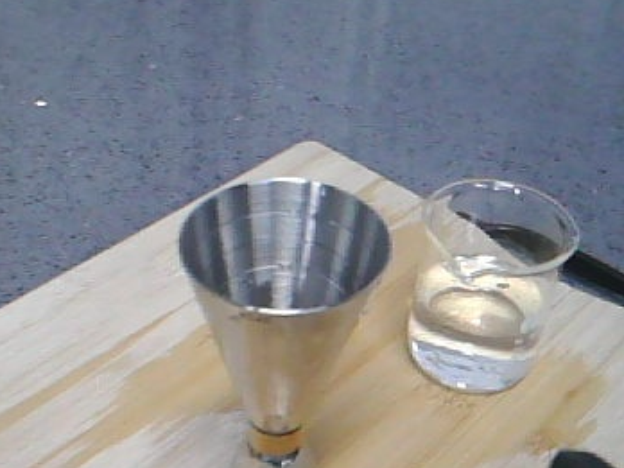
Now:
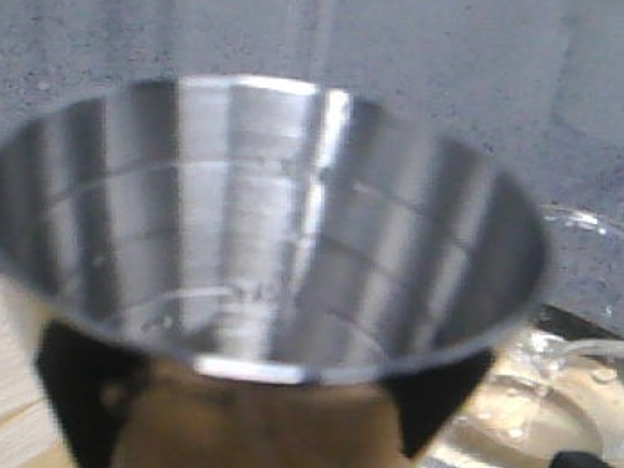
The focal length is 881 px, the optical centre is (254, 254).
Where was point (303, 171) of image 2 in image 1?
[305, 215]
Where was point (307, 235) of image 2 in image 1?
[308, 242]
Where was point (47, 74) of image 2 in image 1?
[154, 54]
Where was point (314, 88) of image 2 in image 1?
[306, 179]
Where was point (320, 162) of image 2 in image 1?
[311, 211]
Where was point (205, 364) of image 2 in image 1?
[256, 304]
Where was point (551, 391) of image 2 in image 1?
[497, 294]
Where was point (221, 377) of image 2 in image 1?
[261, 308]
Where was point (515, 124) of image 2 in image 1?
[533, 68]
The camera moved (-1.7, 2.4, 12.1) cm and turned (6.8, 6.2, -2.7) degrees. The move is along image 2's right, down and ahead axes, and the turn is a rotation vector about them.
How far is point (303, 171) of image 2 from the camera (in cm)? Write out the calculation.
Same point in image 1: (305, 215)
Lens distortion: small
With the camera's turn undone = (305, 215) rotated by (-6.8, -6.2, 2.7) degrees = (209, 320)
Parallax in y = 320 - 171 = 149 px
Pixels from centre = 320 - 254 = 66 px
Depth = (focal length * move down - pixels from centre * move ahead) / parallax = (881 * 2.4 - 66 * 12.1) / 149 = (2114.4 - 798.6) / 149 = 1315.8 / 149 = 8.8 cm
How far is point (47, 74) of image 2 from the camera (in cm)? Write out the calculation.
Same point in image 1: (154, 54)
Lens distortion: small
With the camera's turn undone = (154, 54) rotated by (-6.8, -6.2, 2.7) degrees = (66, 152)
Parallax in y = 152 - 74 = 78 px
Pixels from centre = 152 - 254 = -102 px
Depth = (focal length * move down - pixels from centre * move ahead) / parallax = (881 * 2.4 - (-102) * 12.1) / 78 = (2114.4 - (-1234.2)) / 78 = 3348.6 / 78 = 42.9 cm
